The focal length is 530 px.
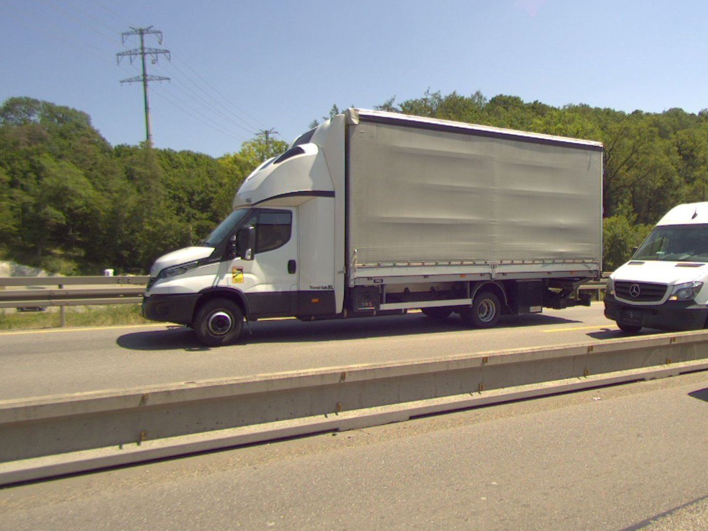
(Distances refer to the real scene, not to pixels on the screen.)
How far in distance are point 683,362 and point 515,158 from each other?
5.17 metres

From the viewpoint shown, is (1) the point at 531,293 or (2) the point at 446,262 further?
(1) the point at 531,293

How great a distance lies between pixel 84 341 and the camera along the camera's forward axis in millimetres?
8628

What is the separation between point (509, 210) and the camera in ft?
34.0

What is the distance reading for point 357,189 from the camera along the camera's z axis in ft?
30.2

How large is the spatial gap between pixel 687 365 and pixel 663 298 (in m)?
3.01

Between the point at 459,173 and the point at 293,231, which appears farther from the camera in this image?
the point at 459,173

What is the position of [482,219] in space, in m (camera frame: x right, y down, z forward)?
(2.50, -0.86, 10.05)

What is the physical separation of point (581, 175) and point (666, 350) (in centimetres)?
567

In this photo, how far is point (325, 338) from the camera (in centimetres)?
881

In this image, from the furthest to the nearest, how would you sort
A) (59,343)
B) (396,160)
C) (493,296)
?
(493,296) → (396,160) → (59,343)

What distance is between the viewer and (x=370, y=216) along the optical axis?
30.4ft

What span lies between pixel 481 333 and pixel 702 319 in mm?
4524

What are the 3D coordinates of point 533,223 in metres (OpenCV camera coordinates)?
(3.72, -0.83, 10.61)

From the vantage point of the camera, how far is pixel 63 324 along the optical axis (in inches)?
403

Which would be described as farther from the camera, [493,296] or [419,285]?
[493,296]

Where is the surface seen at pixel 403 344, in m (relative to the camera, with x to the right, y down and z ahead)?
(0.78, 1.18, 8.25)

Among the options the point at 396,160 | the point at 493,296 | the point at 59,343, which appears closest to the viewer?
the point at 59,343

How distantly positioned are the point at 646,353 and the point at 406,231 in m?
4.45

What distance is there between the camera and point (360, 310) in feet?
31.0

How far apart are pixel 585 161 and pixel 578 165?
276 mm

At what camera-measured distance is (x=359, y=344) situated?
29.6 ft

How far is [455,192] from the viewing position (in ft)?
32.1
